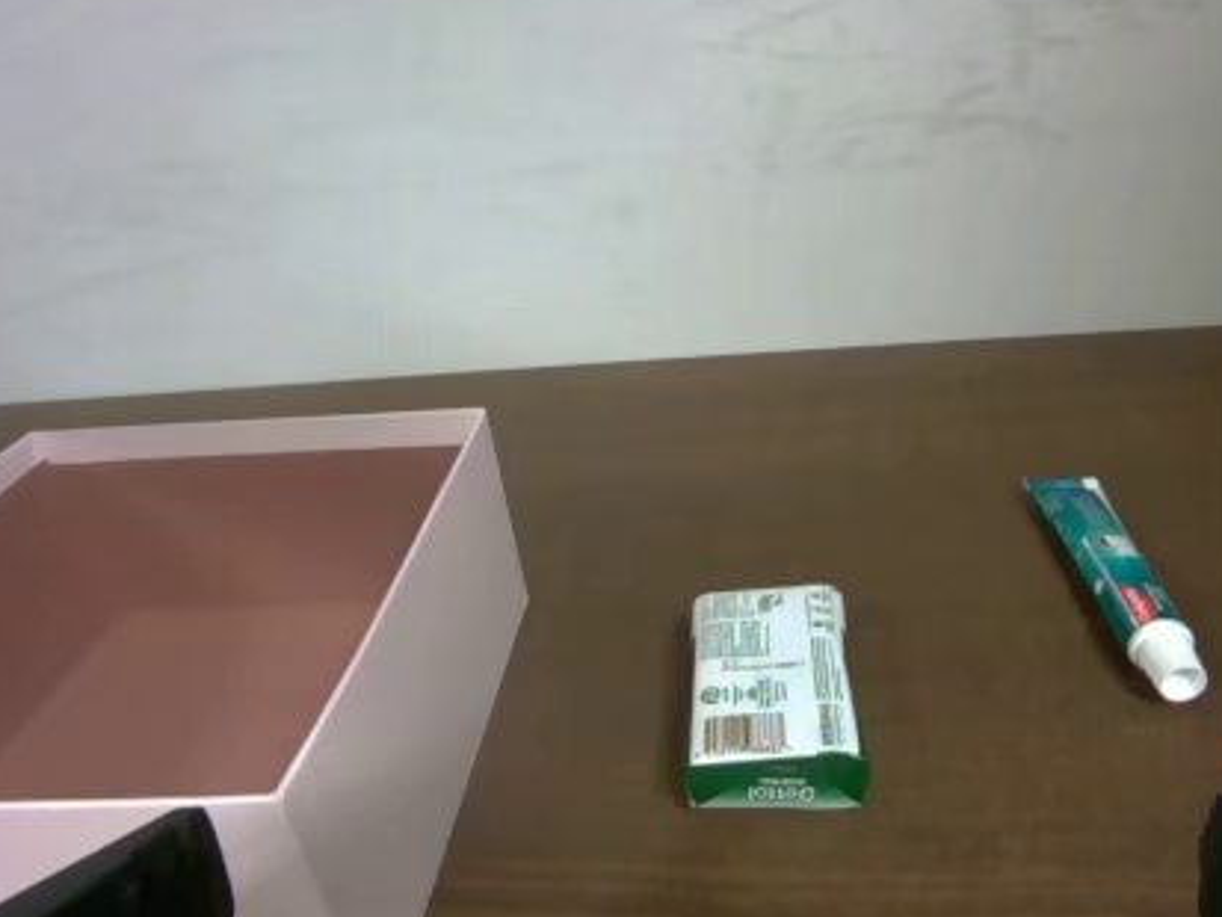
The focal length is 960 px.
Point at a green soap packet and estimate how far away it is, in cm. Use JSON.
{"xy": [776, 758], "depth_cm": 29.0}
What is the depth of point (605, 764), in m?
0.331
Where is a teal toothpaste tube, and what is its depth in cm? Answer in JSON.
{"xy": [1072, 501], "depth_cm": 41.4}
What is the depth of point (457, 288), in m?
0.611
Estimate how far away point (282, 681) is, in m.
0.385
